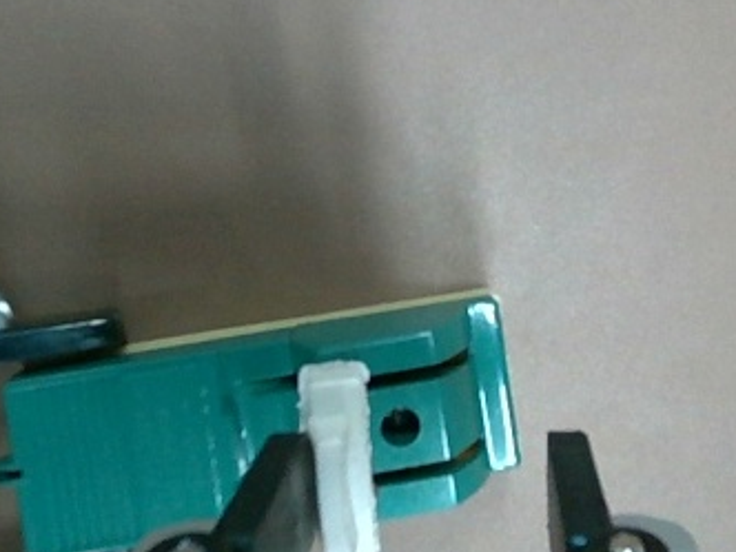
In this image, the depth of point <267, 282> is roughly 0.242m.
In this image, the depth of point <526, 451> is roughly 0.247m.
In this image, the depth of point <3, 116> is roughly 0.237m.
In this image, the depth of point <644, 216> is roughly 0.239m.
